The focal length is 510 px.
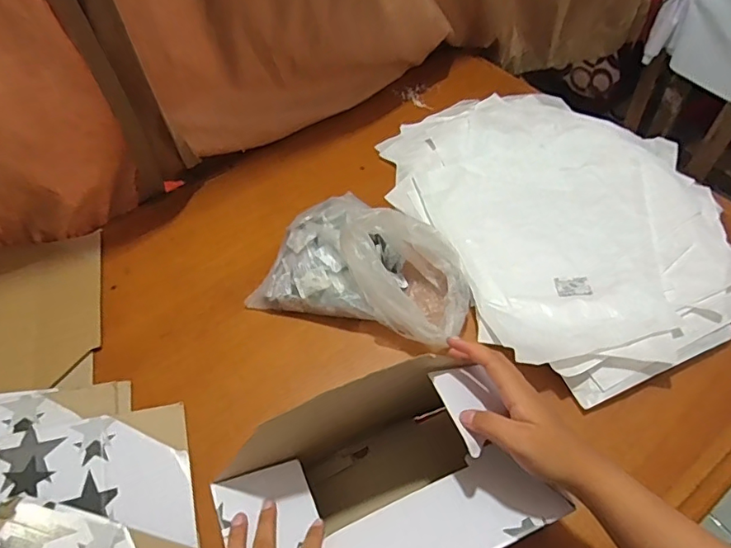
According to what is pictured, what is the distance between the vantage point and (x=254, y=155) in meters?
0.872

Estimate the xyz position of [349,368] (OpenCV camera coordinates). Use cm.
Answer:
(-2.0, 11.5, 61.6)

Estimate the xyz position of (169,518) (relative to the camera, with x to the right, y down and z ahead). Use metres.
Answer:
(-0.200, 0.250, 0.517)

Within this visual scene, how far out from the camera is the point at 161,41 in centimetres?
65.9

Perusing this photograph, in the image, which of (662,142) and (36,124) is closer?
(36,124)

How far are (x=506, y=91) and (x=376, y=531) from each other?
77.8 centimetres

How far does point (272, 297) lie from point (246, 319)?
0.054 metres

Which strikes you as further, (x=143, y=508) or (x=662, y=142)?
(x=662, y=142)

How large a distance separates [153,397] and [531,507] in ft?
1.432

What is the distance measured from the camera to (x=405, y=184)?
75.3cm

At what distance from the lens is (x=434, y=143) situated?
2.648 feet

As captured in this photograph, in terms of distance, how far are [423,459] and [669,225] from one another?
1.479 feet

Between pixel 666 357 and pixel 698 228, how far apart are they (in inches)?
8.64

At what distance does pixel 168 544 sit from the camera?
19.75 inches

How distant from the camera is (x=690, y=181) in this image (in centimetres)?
73.1

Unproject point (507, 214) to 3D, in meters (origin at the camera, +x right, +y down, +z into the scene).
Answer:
(0.200, -0.083, 0.714)

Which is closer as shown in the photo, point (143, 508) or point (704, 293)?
point (143, 508)

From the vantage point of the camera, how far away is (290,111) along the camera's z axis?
851 mm

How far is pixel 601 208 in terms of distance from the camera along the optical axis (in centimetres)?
71.2

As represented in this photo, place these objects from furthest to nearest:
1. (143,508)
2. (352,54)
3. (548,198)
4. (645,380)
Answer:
(352,54) > (548,198) > (645,380) > (143,508)

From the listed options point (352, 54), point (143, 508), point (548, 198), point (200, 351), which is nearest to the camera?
point (143, 508)

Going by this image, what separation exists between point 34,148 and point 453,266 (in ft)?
1.766

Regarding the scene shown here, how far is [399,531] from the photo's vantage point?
0.438 metres
